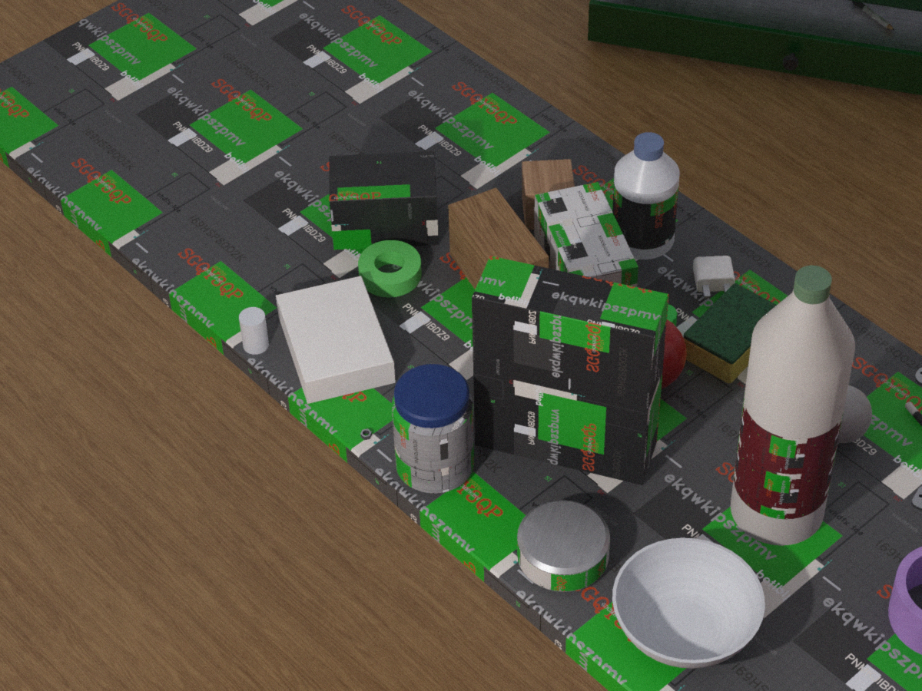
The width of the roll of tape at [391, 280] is 0.06 m.
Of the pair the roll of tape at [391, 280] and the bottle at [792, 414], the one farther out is the roll of tape.
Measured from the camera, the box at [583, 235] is 2.03 m away.
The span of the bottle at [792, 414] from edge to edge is 0.09 m.
